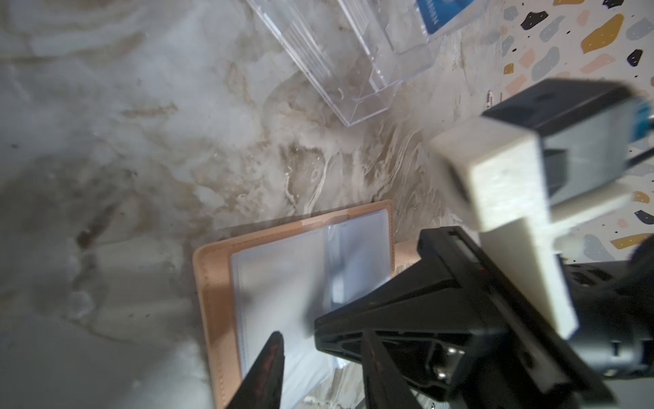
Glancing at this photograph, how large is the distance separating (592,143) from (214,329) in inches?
5.74

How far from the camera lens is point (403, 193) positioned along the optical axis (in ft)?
0.75

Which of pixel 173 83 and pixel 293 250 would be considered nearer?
pixel 173 83

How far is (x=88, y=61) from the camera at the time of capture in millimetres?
76

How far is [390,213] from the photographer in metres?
0.21

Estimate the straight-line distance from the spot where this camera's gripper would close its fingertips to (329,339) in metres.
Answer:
0.04

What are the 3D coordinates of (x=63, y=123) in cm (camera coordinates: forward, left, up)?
(7.3, 8.2, 2.7)

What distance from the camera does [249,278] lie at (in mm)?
114

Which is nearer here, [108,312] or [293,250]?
[108,312]

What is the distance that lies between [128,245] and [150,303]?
2.3 cm

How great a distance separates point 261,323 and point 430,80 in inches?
11.03

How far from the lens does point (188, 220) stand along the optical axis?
0.10 metres

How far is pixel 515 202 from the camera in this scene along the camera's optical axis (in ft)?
0.24

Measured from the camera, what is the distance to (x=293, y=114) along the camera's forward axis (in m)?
0.13

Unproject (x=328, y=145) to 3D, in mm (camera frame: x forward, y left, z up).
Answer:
(153, -4, 43)

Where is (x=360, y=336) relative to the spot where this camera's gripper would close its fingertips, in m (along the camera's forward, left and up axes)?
(0.027, -0.021, -0.009)

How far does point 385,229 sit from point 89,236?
0.18 meters

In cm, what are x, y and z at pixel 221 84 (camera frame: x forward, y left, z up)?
(10.4, 4.6, 5.6)

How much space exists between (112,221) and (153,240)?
14 mm

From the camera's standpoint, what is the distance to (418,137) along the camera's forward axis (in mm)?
243

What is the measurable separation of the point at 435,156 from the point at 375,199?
0.332 feet

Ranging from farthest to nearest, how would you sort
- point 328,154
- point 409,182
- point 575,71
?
point 575,71 → point 409,182 → point 328,154

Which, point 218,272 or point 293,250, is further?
point 293,250

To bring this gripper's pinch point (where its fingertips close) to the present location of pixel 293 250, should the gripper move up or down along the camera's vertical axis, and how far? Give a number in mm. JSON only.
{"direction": "up", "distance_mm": 32}

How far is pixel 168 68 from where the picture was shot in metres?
0.09

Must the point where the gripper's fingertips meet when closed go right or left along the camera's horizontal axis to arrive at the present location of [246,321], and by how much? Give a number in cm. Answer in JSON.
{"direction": "left", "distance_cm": 3.7}

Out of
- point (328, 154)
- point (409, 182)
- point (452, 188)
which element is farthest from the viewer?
point (409, 182)
